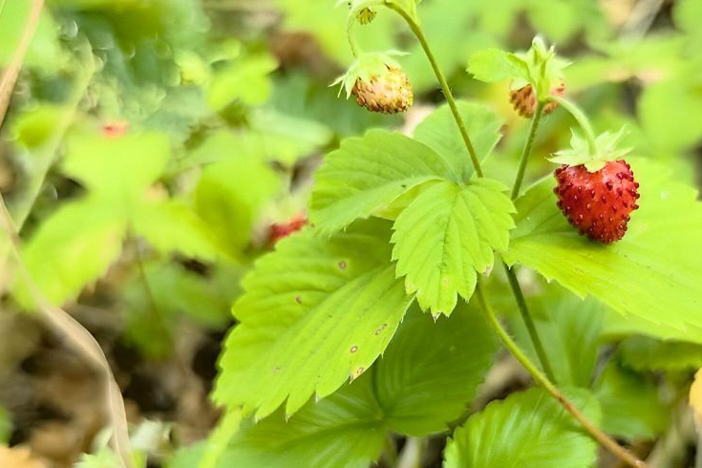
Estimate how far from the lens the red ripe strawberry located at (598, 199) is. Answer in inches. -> 5.1 in
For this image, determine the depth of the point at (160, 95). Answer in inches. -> 8.8 in
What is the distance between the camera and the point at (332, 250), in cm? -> 14.5 cm
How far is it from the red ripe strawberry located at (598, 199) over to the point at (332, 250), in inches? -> 1.7 in
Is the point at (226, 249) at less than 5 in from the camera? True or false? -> false
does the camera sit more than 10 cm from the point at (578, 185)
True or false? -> true
